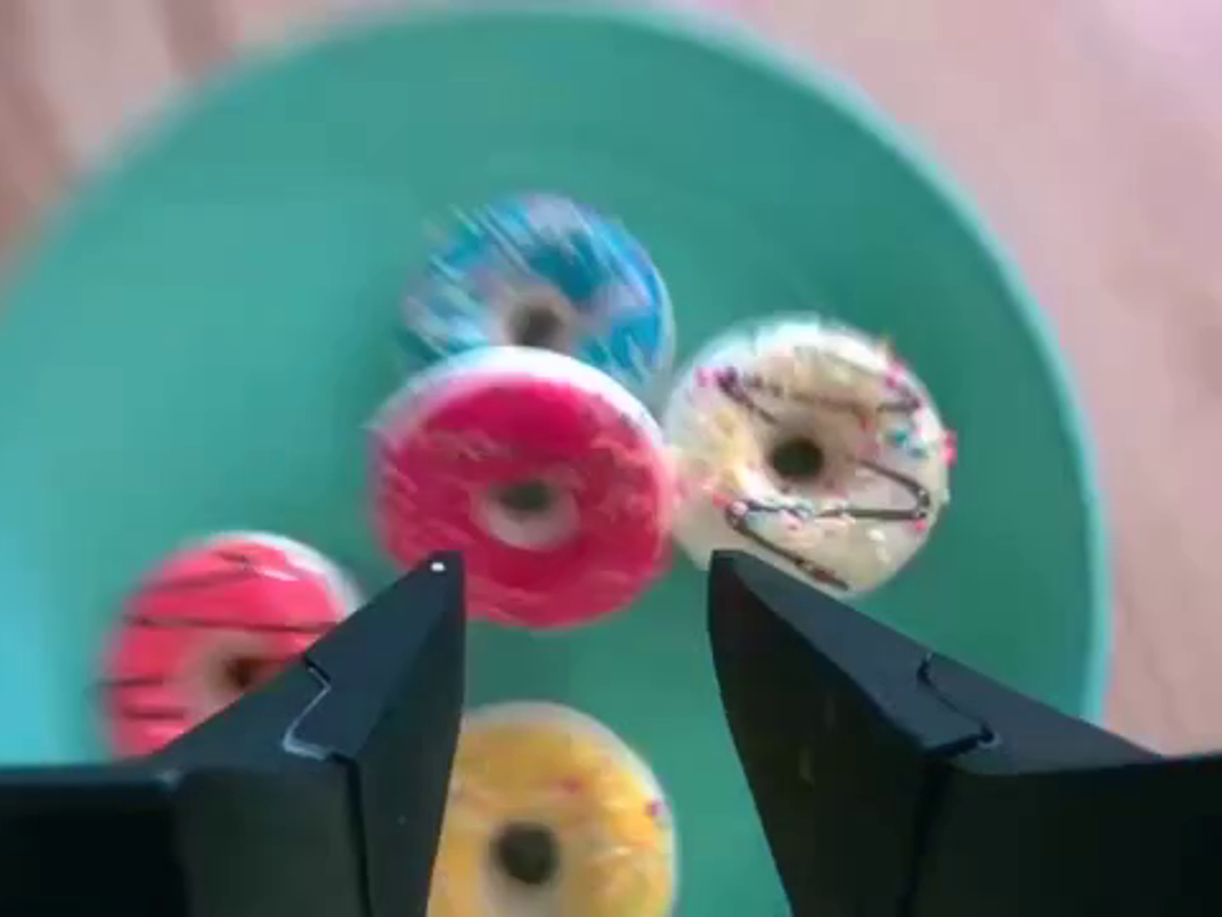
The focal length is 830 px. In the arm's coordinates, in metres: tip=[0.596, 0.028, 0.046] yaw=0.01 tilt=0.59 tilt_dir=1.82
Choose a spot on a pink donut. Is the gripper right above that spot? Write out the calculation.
Pink donut: pixel (520, 454)
Where the gripper would land: (615, 605)
Offset right in the image: about -0.013 m
Offset up in the image: about 0.021 m
Image right, in the arm's axes = (cos(yaw), sin(yaw)) = (cos(0.01), sin(0.01)) = (1.000, 0.010)
Image up, in the arm's axes = (-sin(yaw), cos(yaw)) = (-0.010, 1.000)
Move = offset right * image right + offset up * image up = -0.013 * (1.000, 0.010) + 0.021 * (-0.010, 1.000) = (-0.013, 0.021) m
New position = tip + move = (0.596, 0.028) + (-0.013, 0.021) = (0.583, 0.049) m
Distance to move = sqrt((-0.013)^2 + 0.021^2) = 0.025 m
Lined up (within 0.02 m)? 0.025 >= 0.02, so no
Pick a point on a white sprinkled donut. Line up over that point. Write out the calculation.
White sprinkled donut: pixel (810, 436)
Where the gripper would land: (615, 605)
Offset right in the image: about 0.032 m
Offset up in the image: about 0.027 m
Image right, in the arm's axes = (cos(yaw), sin(yaw)) = (cos(0.01), sin(0.01)) = (1.000, 0.010)
Image up, in the arm's axes = (-sin(yaw), cos(yaw)) = (-0.010, 1.000)
Move = offset right * image right + offset up * image up = 0.032 * (1.000, 0.010) + 0.027 * (-0.010, 1.000) = (0.032, 0.027) m
New position = tip + move = (0.596, 0.028) + (0.032, 0.027) = (0.628, 0.055) m
Distance to move = sqrt(0.032^2 + 0.027^2) = 0.042 m
Lined up before moving (within 0.02 m)? 0.042 >= 0.02, so no
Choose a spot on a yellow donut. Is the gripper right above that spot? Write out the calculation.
Yellow donut: pixel (561, 839)
Where the gripper would land: (615, 605)
Offset right in the image: about -0.009 m
Offset up in the image: about -0.036 m
Image right, in the arm's axes = (cos(yaw), sin(yaw)) = (cos(0.01), sin(0.01)) = (1.000, 0.010)
Image up, in the arm's axes = (-sin(yaw), cos(yaw)) = (-0.010, 1.000)
Move = offset right * image right + offset up * image up = -0.009 * (1.000, 0.010) + (-0.036) * (-0.010, 1.000) = (-0.009, -0.036) m
New position = tip + move = (0.596, 0.028) + (-0.009, -0.036) = (0.587, -0.008) m
Distance to move = sqrt((-0.009)^2 + (-0.036)^2) = 0.037 m
Lined up (within 0.02 m)? 0.037 >= 0.02, so no
